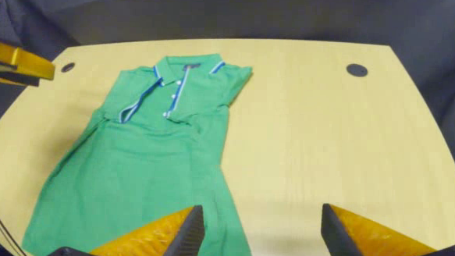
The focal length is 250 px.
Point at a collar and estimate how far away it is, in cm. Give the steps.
Position in the image: (169, 69)
Endpoints: (155, 73), (220, 55)
Span in the image = sqrt((220 - 155)^2 + (73 - 55)^2) = 67 px
Actual span: about 16.6 cm
Depth = focal length * actual span / span in the image = 250 * 16.6 / 67 = 61.9 cm
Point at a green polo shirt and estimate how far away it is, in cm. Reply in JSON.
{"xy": [138, 171], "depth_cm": 34.7}
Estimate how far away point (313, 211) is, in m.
0.299
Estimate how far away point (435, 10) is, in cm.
51.3
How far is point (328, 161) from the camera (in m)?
0.362
